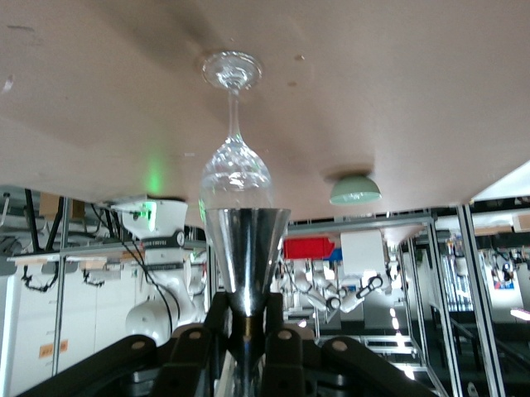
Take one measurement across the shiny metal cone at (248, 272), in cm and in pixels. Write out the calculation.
Real span ≈ 4.8 cm
Endpoints: (248, 208), (248, 316)
Span in pixels = 316 - 208 = 108 px
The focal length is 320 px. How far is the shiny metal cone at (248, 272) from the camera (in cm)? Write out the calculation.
Distance = focal length × real span / span in pixels = 320 × 4.8 / 108 = 14.2 cm
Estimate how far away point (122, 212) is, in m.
0.964
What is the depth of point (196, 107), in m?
0.444
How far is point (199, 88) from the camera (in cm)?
39.8
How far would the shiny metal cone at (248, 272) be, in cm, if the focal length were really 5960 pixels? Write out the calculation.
Distance = focal length × real span / span in pixels = 5960 × 4.8 / 108 = 264.9 cm
